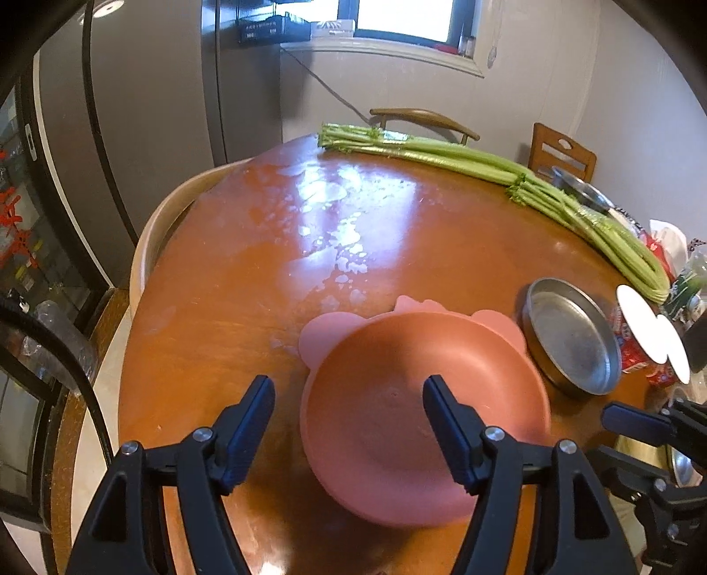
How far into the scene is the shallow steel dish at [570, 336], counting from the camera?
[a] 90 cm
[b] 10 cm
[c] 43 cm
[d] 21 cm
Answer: d
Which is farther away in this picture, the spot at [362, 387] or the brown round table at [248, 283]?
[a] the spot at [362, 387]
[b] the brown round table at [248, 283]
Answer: b
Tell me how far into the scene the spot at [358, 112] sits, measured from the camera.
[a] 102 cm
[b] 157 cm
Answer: a
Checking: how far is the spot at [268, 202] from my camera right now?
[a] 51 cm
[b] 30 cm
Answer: b
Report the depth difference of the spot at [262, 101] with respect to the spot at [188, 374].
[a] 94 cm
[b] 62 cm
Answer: b
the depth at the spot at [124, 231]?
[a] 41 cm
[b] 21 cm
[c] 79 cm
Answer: c
